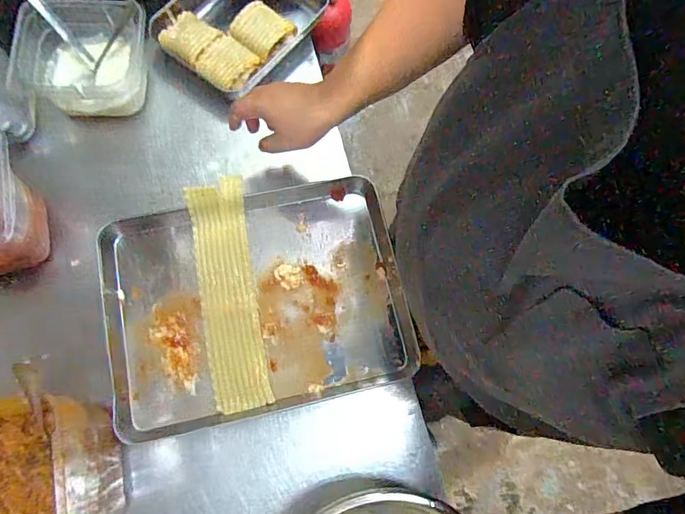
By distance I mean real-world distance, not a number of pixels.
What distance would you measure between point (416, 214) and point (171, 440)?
429 mm

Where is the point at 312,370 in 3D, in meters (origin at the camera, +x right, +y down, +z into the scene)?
(-0.040, 0.156, 0.623)

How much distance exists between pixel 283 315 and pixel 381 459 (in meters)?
0.233

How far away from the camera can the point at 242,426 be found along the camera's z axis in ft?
1.935

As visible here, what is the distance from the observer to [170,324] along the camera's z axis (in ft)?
2.049

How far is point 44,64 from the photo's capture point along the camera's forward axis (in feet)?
2.159

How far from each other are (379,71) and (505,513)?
1242mm

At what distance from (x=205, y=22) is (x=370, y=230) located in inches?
17.39

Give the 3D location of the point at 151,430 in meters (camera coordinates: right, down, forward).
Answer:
(-0.245, 0.223, 0.586)

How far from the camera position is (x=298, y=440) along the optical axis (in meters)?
0.592

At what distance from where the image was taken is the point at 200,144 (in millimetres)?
714

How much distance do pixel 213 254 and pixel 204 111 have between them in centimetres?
23.3

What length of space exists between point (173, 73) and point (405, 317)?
0.513 m

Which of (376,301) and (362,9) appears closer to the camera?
(376,301)

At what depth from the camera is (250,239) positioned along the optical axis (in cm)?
65.8

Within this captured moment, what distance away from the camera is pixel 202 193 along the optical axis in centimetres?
64.5

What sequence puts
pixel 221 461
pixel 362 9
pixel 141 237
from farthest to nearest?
pixel 362 9 > pixel 141 237 > pixel 221 461

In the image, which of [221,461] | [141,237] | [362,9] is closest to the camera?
[221,461]

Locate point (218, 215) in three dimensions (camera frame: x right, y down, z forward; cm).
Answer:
(-17.9, -6.0, 65.8)

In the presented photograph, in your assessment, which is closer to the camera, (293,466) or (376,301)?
(293,466)

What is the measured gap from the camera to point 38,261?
0.622 metres

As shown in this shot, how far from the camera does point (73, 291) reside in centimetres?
63.8

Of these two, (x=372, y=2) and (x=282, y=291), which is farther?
(x=372, y=2)
